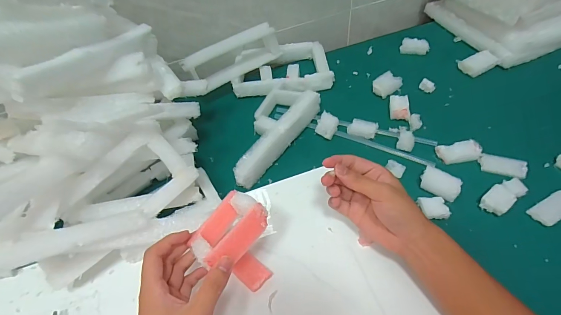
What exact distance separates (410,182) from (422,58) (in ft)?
0.94

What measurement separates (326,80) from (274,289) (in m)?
0.37

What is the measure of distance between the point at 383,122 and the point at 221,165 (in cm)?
28.9

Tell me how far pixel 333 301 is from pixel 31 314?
36.3cm

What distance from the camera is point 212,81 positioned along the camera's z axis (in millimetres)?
576

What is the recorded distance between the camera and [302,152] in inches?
20.54

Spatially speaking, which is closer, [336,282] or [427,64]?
[336,282]

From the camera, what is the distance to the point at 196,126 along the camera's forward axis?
0.56 m

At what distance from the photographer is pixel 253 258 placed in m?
0.41

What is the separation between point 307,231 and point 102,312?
264 millimetres

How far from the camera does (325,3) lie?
64.2 centimetres

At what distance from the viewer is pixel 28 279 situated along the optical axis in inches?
16.40

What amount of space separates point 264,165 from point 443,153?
26.9 centimetres

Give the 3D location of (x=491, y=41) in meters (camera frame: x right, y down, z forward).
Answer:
(0.387, -0.213, 0.589)

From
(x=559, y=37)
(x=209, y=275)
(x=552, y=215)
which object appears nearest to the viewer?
(x=209, y=275)

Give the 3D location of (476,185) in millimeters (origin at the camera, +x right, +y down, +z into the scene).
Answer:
(274, 39, 449)

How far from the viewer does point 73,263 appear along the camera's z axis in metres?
0.40

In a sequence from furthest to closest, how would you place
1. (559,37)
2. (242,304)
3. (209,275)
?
(559,37) → (242,304) → (209,275)

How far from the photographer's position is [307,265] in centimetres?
40.0

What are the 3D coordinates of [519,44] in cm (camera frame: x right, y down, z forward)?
(42.0, -19.8, 56.4)

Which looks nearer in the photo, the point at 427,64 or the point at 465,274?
the point at 465,274

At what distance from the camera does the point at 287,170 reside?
20.21 inches

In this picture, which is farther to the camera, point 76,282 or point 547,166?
point 547,166
